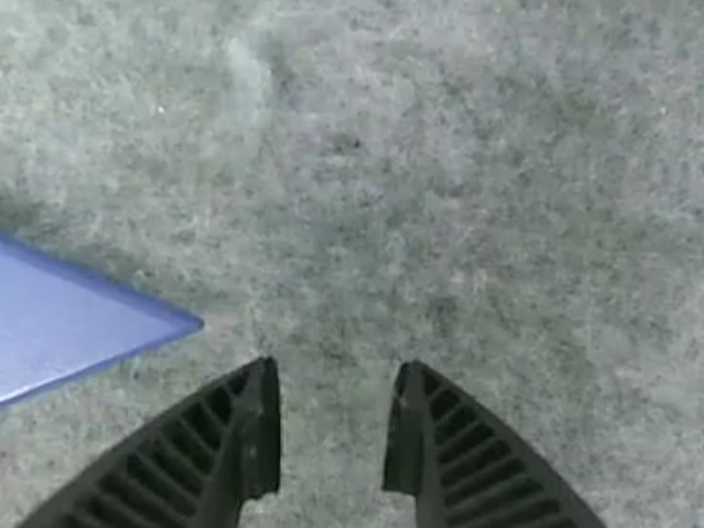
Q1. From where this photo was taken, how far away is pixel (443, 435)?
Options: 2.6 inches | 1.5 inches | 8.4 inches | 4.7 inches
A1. 4.7 inches

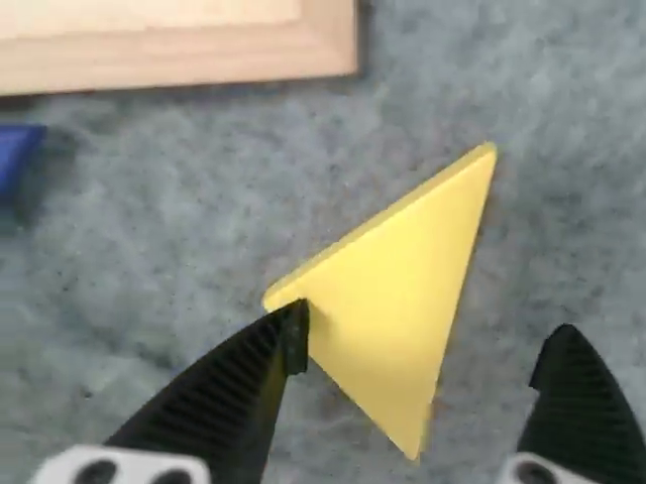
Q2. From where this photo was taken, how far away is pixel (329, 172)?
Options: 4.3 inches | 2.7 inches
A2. 4.3 inches

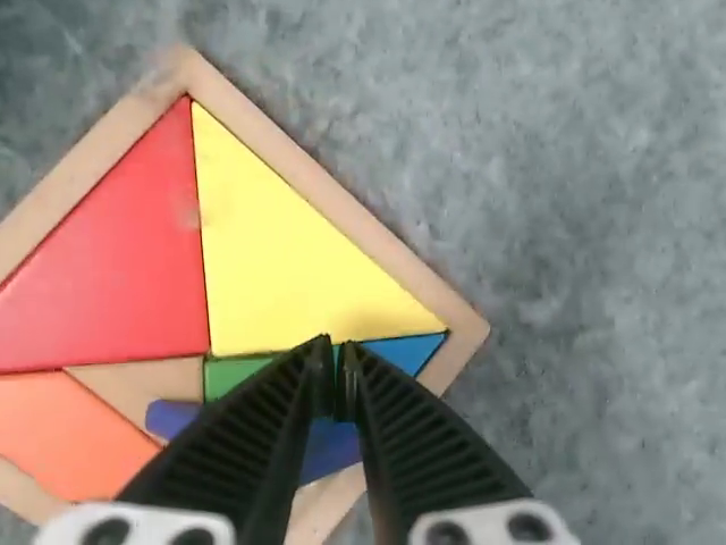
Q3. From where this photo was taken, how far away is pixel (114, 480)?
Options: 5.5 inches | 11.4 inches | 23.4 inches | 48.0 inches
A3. 5.5 inches

